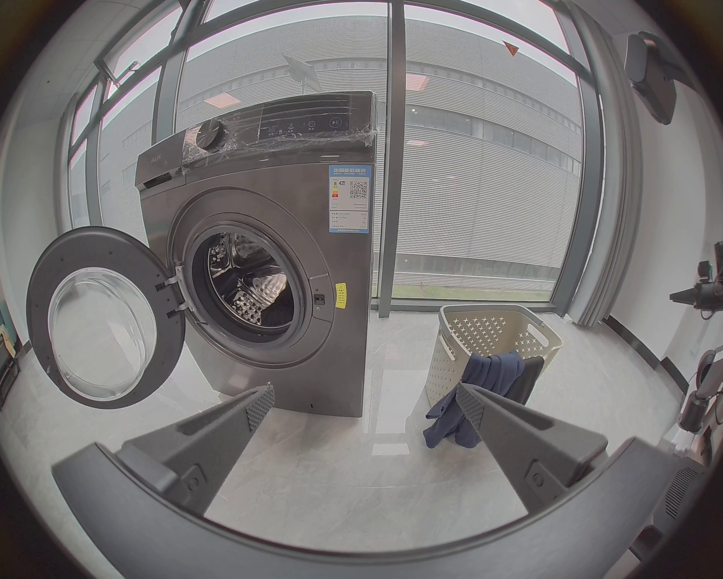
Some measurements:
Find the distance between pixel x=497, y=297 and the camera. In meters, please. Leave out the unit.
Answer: 1.285
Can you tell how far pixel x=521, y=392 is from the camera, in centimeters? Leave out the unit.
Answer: 40.7
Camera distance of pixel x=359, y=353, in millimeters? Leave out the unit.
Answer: 444
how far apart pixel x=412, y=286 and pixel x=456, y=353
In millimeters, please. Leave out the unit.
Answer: 826
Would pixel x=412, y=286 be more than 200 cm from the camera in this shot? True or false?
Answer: False
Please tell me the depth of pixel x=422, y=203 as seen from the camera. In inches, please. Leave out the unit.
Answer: 40.3
